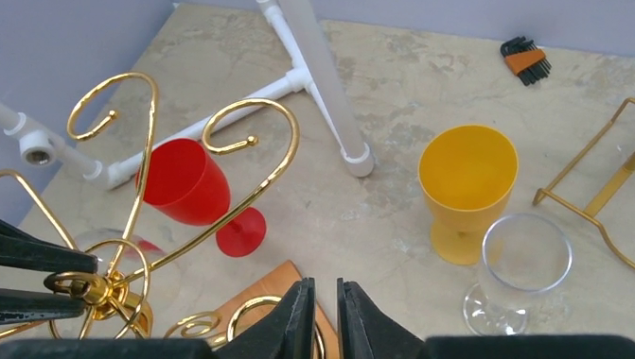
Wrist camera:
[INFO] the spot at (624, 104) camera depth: 46.0cm.
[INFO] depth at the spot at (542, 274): 25.6cm.
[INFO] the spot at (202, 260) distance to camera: 56.6cm.
